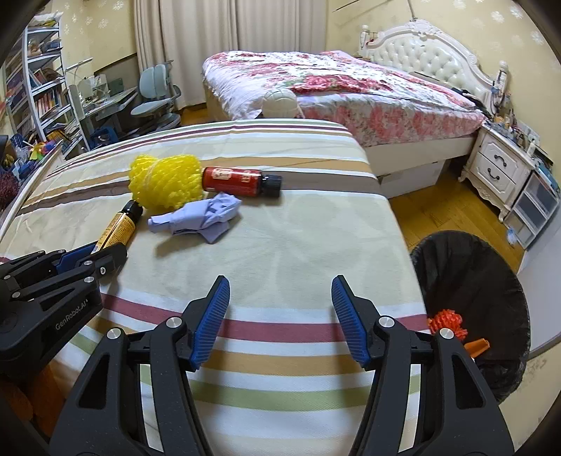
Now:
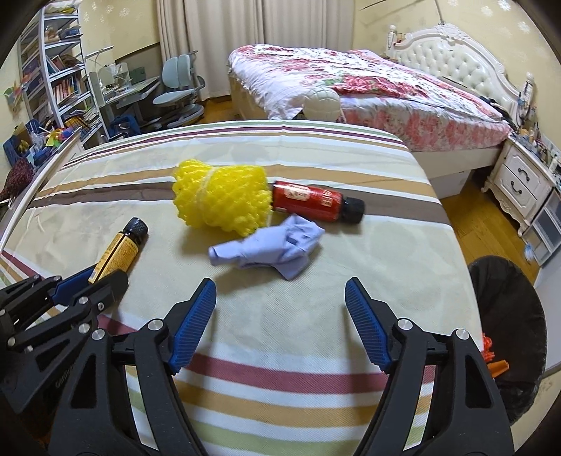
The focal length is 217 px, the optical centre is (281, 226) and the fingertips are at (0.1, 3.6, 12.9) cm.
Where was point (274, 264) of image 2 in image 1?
[198, 230]
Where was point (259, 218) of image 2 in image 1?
[190, 195]
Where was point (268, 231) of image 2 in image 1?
[193, 203]
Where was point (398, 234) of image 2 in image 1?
[319, 203]
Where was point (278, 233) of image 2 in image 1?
[201, 205]
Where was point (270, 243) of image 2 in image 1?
[193, 212]
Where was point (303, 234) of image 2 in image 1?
[221, 204]
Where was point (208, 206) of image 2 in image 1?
[152, 187]
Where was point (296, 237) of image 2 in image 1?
[216, 207]
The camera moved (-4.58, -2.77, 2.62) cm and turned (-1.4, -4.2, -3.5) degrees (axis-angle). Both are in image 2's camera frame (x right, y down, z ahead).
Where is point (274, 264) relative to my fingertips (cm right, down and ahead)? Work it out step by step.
Same point in image 1: (198, 230)
Lens distortion: too large to triangulate
Depth by eye ≈ 13.4 cm
Right of the camera = (x − centre x) × depth ÷ focal length = (274 − 281) × 13.4 ÷ 217 = -0.4 cm
Down from the camera = (y − centre y) × depth ÷ focal length = (264 − 226) × 13.4 ÷ 217 = 2.3 cm
Offset = (right, down, depth) − fingertips = (-0.4, 2.3, 13.4) − (0.1, 3.6, 12.9) = (-0.5, -1.3, 0.5) cm
Between the fingers? maybe
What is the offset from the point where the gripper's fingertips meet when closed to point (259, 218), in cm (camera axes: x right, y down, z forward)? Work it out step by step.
Same point in image 1: (190, 195)
Lens distortion: too large to triangulate
Depth by eye ≈ 13.6 cm
Right of the camera = (x − centre x) × depth ÷ focal length = (259 − 281) × 13.6 ÷ 217 = -1.4 cm
Down from the camera = (y − centre y) × depth ÷ focal length = (218 − 226) × 13.6 ÷ 217 = -0.5 cm
Offset = (right, down, depth) − fingertips = (-1.4, -0.5, 13.6) − (0.1, 3.6, 12.9) = (-1.5, -4.1, 0.7) cm
Between the fingers? no
